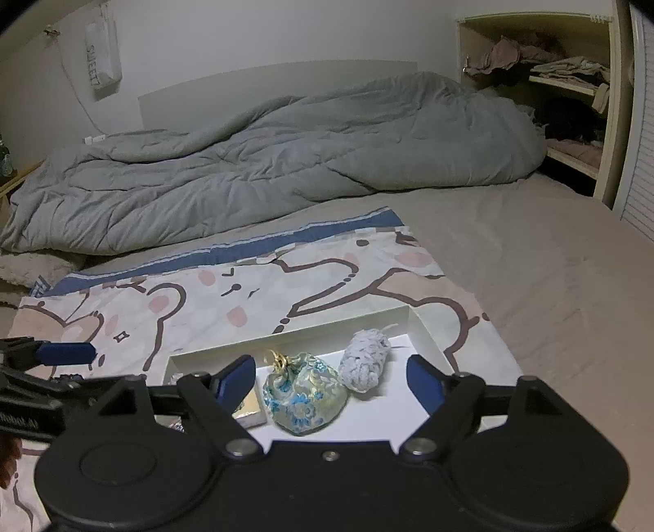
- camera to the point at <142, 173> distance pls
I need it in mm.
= 756
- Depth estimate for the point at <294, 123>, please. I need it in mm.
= 895
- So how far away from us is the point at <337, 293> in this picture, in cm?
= 47.1
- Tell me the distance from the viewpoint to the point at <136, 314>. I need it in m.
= 0.461
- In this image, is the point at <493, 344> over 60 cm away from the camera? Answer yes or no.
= No
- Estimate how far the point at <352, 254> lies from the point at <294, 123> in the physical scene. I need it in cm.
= 61.2
